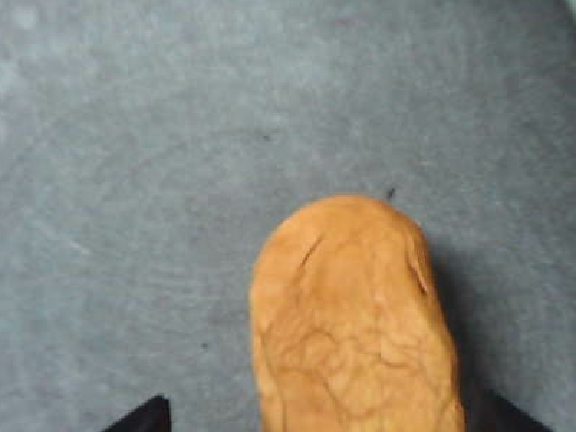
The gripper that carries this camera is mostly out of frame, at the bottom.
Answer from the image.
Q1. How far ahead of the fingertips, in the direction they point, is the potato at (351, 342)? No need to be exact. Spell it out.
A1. one inch

